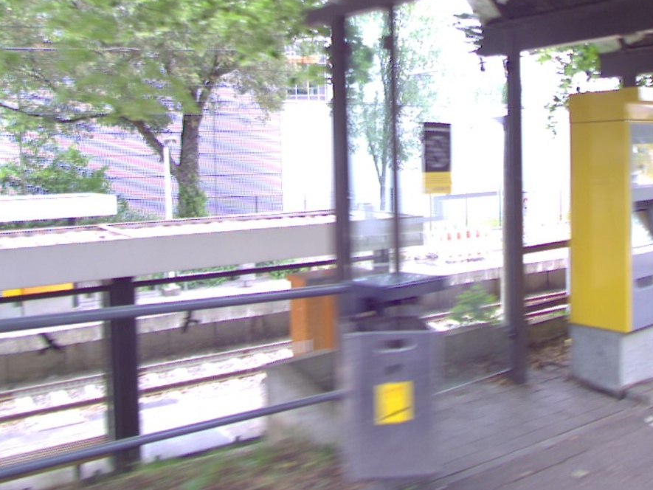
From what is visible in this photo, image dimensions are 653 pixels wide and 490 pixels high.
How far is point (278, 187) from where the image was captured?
3738cm

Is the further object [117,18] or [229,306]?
[229,306]

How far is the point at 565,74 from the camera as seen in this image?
830cm

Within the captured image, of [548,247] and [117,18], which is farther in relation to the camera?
[117,18]

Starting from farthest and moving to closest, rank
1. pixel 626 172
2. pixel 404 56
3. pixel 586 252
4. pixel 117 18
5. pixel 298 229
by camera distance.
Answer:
pixel 298 229, pixel 117 18, pixel 586 252, pixel 626 172, pixel 404 56

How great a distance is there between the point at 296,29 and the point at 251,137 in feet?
95.9

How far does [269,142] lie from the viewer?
37.1 metres

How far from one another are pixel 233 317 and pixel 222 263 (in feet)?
31.0

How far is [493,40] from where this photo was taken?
483 cm

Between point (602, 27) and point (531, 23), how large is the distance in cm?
53

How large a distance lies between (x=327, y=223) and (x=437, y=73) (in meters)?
24.1

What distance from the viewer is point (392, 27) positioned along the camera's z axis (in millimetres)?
3531

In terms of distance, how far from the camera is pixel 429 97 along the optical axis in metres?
28.5

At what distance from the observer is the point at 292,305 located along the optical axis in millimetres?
10015

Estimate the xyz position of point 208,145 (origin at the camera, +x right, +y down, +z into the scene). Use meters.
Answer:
(-5.08, -4.18, 31.86)

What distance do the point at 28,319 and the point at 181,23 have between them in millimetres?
10932

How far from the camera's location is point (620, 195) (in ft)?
15.5

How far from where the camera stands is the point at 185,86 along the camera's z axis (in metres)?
6.74

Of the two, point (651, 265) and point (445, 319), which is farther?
point (445, 319)

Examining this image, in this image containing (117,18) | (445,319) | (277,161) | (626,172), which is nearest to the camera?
(626,172)

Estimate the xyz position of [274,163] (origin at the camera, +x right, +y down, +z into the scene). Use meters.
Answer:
(-2.64, -3.99, 37.22)

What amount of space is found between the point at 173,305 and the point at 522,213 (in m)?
14.5

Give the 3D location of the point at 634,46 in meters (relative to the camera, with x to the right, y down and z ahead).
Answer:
(2.43, -1.51, 5.57)
